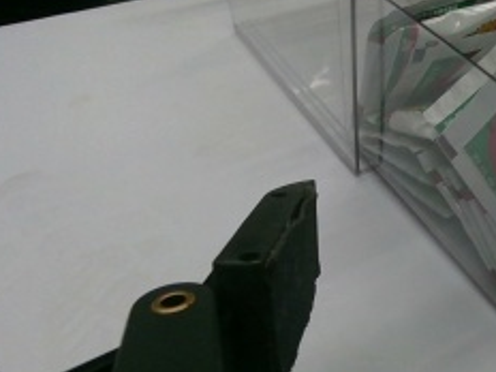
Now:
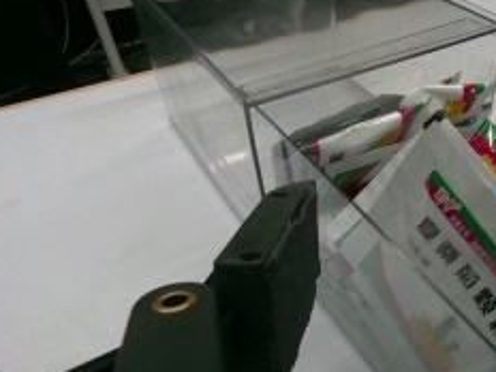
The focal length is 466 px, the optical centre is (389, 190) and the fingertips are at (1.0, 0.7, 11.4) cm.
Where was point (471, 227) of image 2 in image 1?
out of view
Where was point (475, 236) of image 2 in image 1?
out of view
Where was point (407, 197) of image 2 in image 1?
out of view
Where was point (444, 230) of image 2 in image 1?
out of view
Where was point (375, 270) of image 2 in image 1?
[486, 148]
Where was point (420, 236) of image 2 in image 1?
out of view
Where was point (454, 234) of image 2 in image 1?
out of view
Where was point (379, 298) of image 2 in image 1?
[485, 180]
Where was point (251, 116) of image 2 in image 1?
out of view
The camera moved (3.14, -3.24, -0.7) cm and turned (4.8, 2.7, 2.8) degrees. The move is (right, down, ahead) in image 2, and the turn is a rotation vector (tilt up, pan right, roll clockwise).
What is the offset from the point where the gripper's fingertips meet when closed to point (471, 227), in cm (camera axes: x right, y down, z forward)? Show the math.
Match in image 1: out of view, so can't triangulate
Depth: about 13.5 cm
Right of the camera = (x - centre x) * depth / focal length = (471 - 389) * 13.5 / 466 = 2.4 cm
Down from the camera = (y - centre y) * depth / focal length = (227 - 190) * 13.5 / 466 = 1.1 cm
Offset = (right, down, depth) - fingertips = (2.4, 1.1, 13.5) - (1.0, 0.7, 11.4) = (1.4, 0.4, 2.1) cm
Between the fingers? no
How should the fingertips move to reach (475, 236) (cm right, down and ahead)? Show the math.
Match in image 1: out of view, so can't triangulate
Depth: about 13.5 cm
Right of the camera = (x - centre x) * depth / focal length = (475 - 389) * 13.5 / 466 = 2.5 cm
Down from the camera = (y - centre y) * depth / focal length = (236 - 190) * 13.5 / 466 = 1.3 cm
Offset = (right, down, depth) - fingertips = (2.5, 1.3, 13.5) - (1.0, 0.7, 11.4) = (1.5, 0.6, 2.1) cm
Between the fingers? no
